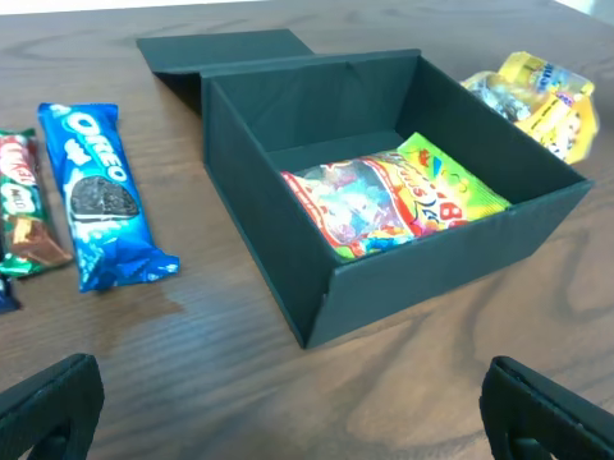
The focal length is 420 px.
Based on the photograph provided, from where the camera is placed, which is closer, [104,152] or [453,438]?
[453,438]

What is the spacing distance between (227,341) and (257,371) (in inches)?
0.98

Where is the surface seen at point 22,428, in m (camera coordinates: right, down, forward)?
(-0.048, 0.034, 0.067)

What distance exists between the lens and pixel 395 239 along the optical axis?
0.954 ft

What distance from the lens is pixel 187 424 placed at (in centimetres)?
20.4

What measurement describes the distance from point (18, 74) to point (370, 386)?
0.426 m

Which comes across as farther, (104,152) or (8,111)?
(8,111)

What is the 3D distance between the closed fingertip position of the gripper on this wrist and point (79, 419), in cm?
4.4

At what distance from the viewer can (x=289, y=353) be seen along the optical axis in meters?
0.240

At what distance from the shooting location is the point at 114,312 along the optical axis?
238mm

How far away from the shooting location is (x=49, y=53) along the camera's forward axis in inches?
16.77

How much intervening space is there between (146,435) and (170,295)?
0.265 ft

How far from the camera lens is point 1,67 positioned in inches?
15.54

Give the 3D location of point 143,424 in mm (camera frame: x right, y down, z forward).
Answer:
(-81, 97, 201)

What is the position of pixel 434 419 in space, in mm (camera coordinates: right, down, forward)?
(69, 104, 229)

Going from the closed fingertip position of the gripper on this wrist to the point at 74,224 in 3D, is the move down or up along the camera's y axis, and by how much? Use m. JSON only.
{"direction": "up", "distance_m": 0.037}

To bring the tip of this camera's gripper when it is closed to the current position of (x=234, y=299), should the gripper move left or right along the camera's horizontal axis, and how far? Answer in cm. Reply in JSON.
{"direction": "left", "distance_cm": 4.0}

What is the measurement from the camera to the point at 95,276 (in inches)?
8.74

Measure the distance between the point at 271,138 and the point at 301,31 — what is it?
284 mm

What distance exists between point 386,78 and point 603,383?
278 mm

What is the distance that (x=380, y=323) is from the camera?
265 mm

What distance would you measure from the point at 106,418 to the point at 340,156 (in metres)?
0.271

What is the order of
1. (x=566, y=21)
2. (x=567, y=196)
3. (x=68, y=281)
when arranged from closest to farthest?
1. (x=68, y=281)
2. (x=567, y=196)
3. (x=566, y=21)

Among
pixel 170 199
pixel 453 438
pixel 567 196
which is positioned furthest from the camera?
pixel 170 199

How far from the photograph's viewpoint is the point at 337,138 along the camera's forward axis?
394mm

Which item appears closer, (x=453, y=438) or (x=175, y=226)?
(x=453, y=438)

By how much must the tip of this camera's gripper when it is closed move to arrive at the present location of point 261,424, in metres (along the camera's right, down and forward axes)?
(-0.018, 0.066, 0.116)
